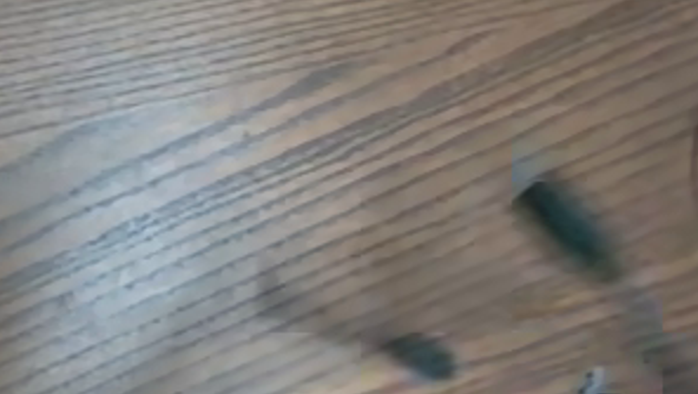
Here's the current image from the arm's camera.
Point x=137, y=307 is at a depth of 10.9 inches.
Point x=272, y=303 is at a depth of 11.7 inches.
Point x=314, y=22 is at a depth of 12.6 inches.
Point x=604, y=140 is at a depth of 14.4 inches.
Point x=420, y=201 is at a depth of 12.9 inches.
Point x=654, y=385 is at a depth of 14.1 inches.
